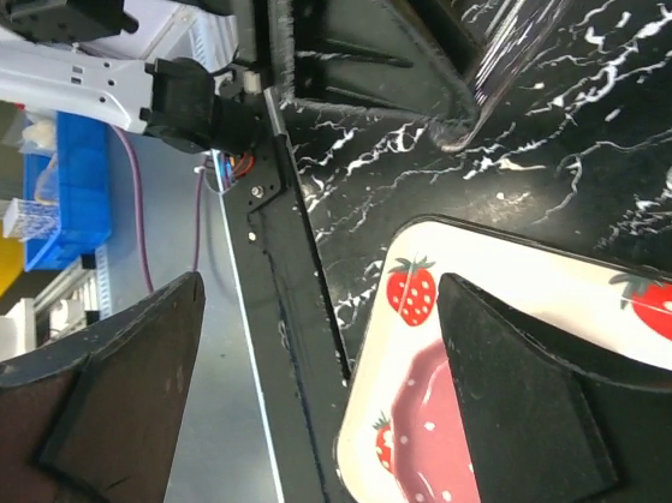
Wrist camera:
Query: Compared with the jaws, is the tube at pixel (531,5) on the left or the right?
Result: right
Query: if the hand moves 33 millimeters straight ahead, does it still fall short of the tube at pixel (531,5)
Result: yes
